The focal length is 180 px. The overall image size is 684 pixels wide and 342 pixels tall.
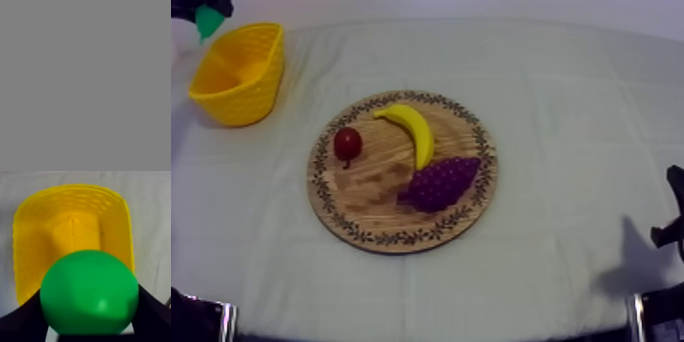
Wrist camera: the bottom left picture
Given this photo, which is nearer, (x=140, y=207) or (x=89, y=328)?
(x=89, y=328)

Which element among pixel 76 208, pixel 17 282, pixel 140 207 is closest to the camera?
pixel 17 282

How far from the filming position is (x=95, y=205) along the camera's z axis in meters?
0.337

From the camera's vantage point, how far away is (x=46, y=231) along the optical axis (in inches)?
14.19

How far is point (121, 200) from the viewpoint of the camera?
27.4 cm

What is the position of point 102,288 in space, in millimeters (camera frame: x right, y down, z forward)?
(10, 18, 98)

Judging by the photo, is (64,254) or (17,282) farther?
(64,254)

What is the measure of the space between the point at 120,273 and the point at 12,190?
38.5cm

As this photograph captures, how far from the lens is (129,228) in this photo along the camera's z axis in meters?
0.271

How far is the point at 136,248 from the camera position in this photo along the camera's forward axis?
0.388 m

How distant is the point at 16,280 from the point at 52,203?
149 millimetres

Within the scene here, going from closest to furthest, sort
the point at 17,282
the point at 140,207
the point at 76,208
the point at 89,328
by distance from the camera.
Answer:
the point at 89,328 < the point at 17,282 < the point at 76,208 < the point at 140,207

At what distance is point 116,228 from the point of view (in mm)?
322

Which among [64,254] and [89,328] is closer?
[89,328]

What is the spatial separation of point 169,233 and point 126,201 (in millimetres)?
130

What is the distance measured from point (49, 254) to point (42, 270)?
0.139 feet

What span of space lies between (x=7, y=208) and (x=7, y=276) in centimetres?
16.0

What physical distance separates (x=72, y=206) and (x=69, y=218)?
0.108 ft

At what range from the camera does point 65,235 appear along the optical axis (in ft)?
1.226

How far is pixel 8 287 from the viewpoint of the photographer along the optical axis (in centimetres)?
37.6

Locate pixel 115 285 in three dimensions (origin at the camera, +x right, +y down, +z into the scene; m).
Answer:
(0.017, 0.017, 0.102)

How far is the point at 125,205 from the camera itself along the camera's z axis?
0.270 m

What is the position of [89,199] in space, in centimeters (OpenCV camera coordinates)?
(0.8, -10.6, 31.7)
